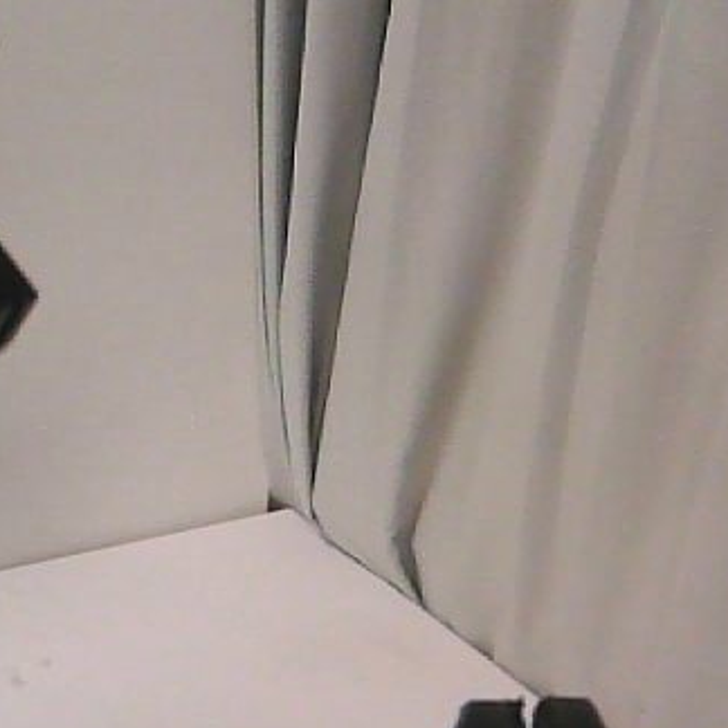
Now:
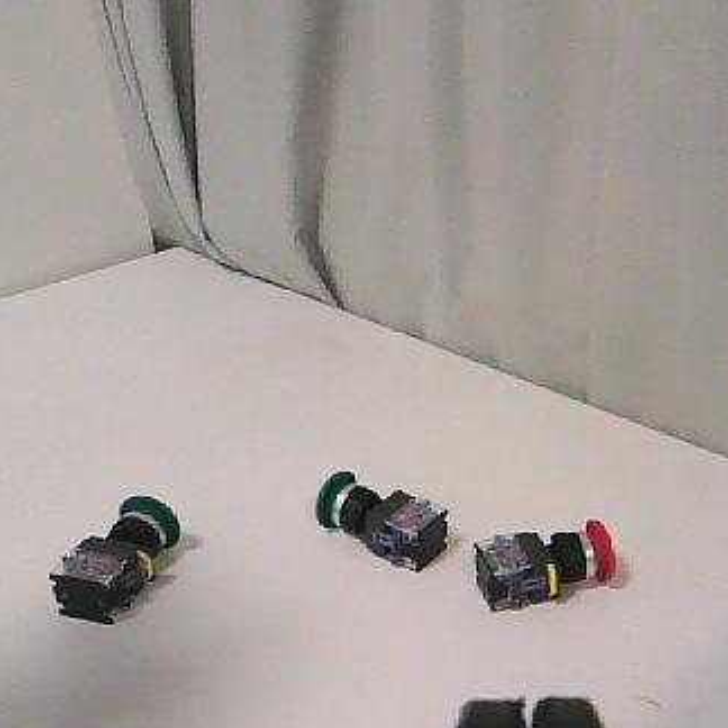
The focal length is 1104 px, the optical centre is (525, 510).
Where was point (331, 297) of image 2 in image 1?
[414, 593]
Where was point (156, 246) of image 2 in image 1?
[269, 504]
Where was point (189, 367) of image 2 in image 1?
[262, 656]
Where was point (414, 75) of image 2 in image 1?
[518, 442]
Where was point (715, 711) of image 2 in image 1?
out of view
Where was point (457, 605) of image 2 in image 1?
out of view
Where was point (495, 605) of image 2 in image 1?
out of view
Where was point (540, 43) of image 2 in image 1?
[634, 450]
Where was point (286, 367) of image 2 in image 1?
[352, 671]
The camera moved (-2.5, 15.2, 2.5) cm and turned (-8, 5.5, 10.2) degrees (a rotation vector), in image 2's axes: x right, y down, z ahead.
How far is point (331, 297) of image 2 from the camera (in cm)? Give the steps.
Match in image 1: (414, 593)
Lens distortion: small
Corrected for the turn = (414, 593) rotated by (8, -5.5, -10.2) degrees = (309, 467)
Parallax in y = 467 − 297 = 170 px
Pixels from centre = 467 − 510 = -43 px
Depth = (focal length × move down − pixels from centre × move ahead) ÷ parallax = (1104 × 15.2 − (-43) × 2.5) ÷ 170 = (16780.8 − (-107.5)) ÷ 170 = 16888.3 ÷ 170 = 99.3 cm
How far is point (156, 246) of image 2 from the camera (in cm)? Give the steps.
Match in image 1: (269, 504)
Lens distortion: small
Corrected for the turn = (269, 504) rotated by (8, -5.5, -10.2) degrees = (141, 404)
Parallax in y = 404 − 246 = 158 px
Pixels from centre = 404 − 510 = -106 px
Depth = (focal length × move down − pixels from centre × move ahead) ÷ parallax = (1104 × 15.2 − (-106) × 2.5) ÷ 158 = (16780.8 − (-265)) ÷ 158 = 17045.8 ÷ 158 = 107.9 cm
